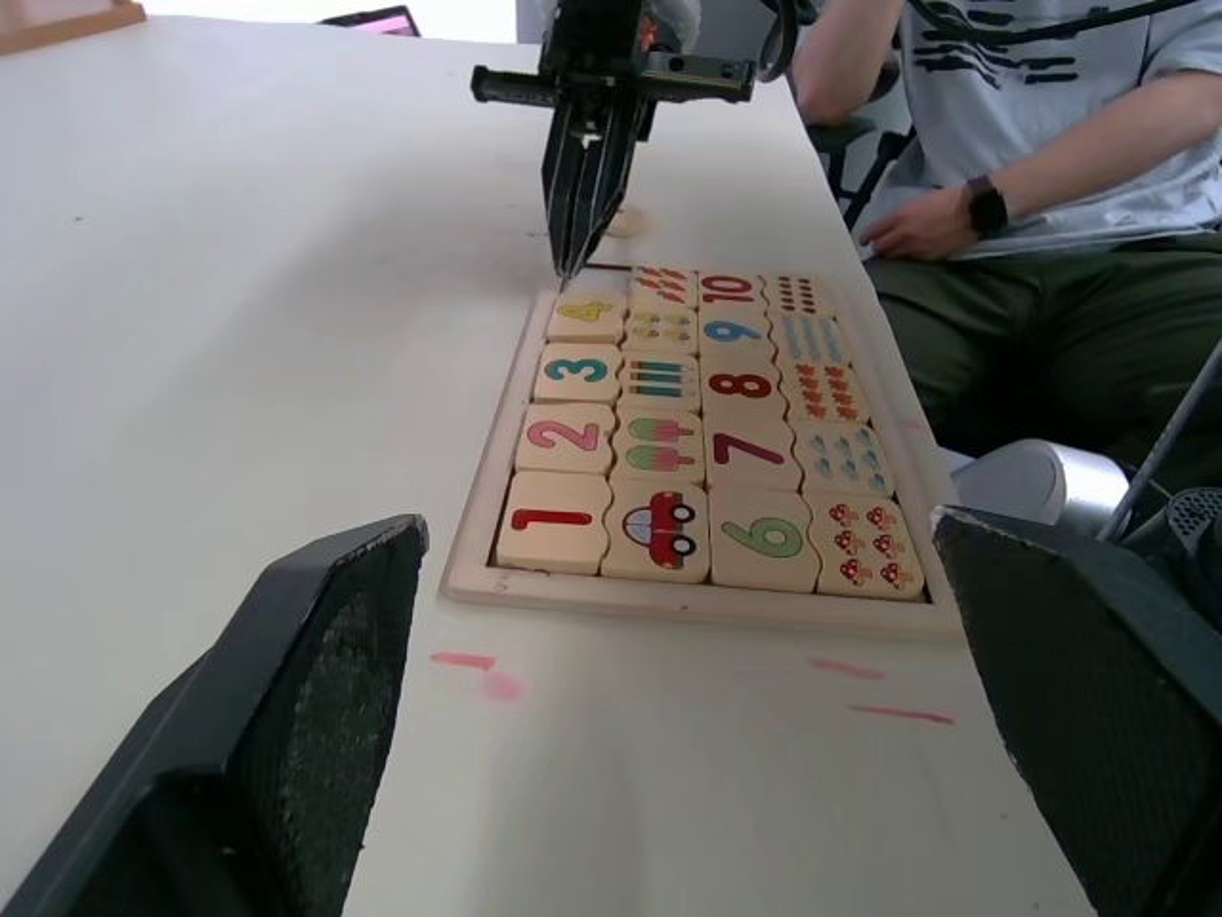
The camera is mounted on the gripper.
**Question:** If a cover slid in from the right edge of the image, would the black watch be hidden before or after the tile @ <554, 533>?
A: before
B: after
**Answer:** A

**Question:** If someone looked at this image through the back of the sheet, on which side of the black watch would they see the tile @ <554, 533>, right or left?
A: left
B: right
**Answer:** B

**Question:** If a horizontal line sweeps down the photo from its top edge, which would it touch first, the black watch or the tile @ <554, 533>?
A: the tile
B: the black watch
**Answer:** B

